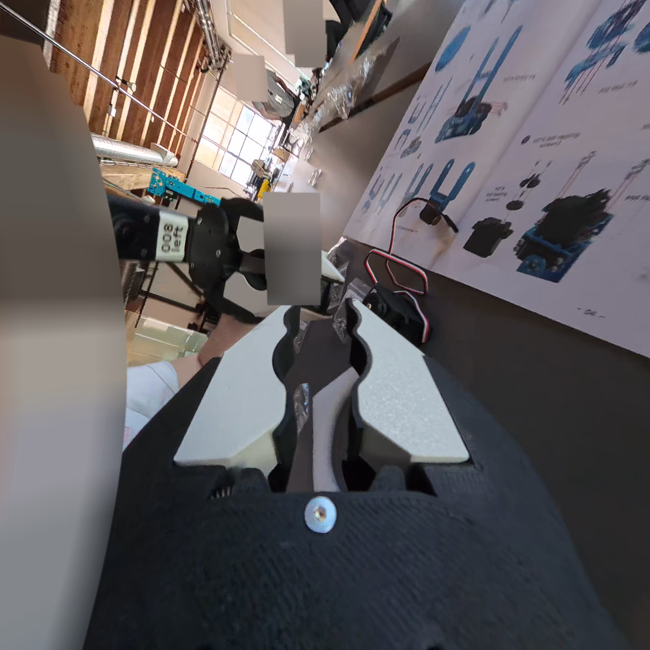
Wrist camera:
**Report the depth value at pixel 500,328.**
150 millimetres

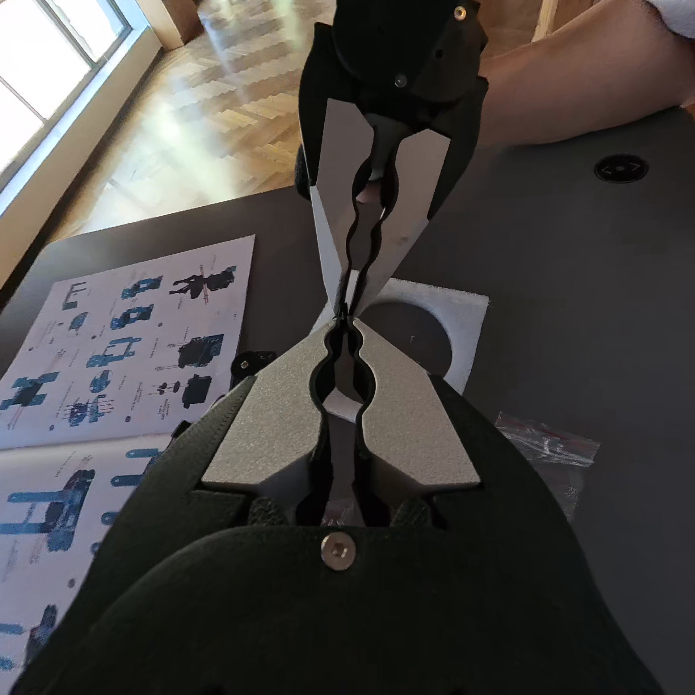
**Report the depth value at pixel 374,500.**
181 millimetres

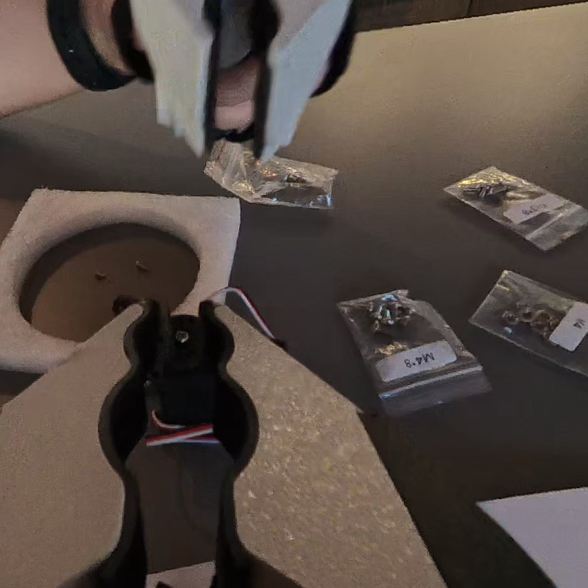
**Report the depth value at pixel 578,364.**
250 millimetres

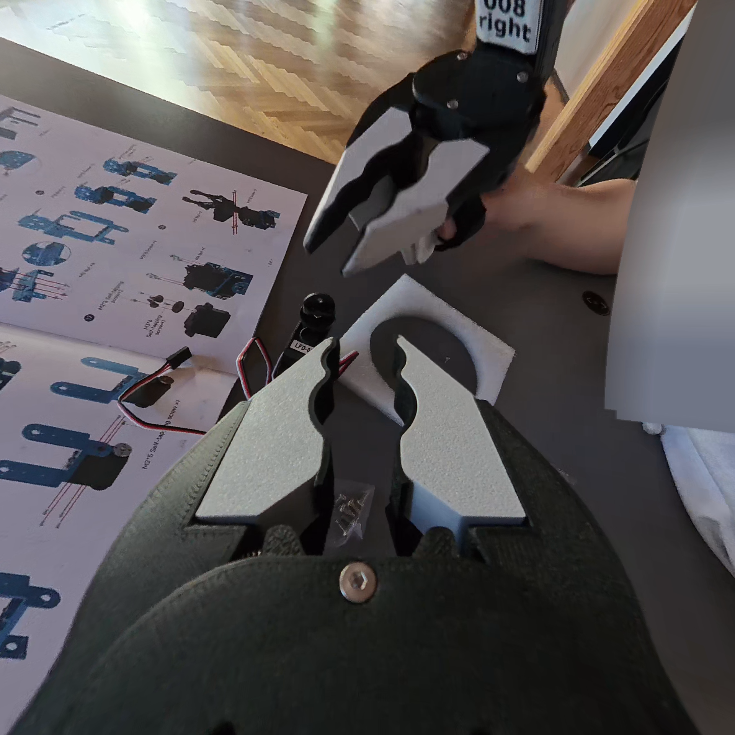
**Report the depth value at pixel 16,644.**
124 millimetres

